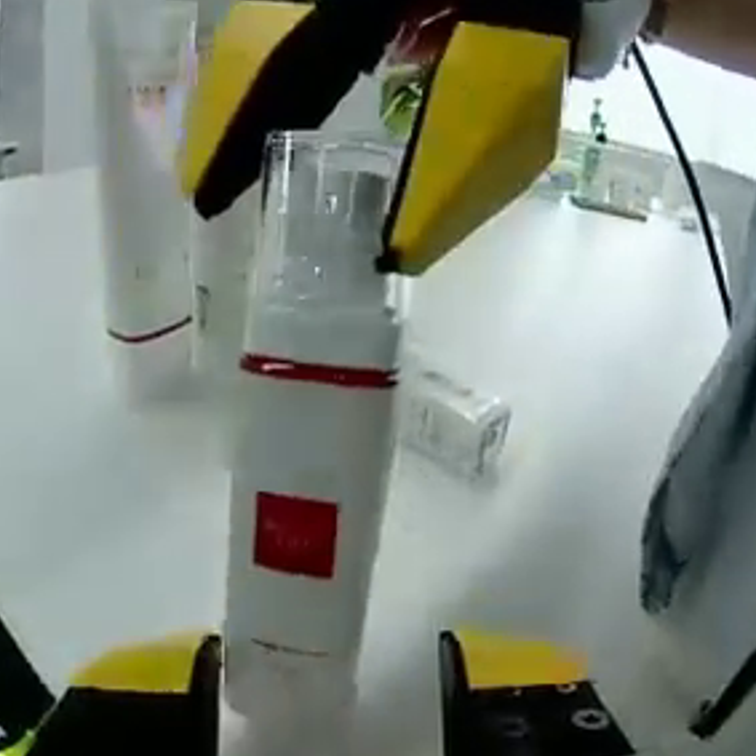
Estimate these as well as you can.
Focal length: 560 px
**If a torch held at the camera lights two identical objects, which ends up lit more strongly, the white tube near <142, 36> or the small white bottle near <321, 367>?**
the small white bottle

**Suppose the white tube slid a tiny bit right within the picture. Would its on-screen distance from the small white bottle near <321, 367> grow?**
no

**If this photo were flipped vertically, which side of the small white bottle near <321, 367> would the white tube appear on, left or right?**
left

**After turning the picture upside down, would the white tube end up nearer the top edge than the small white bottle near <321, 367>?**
no

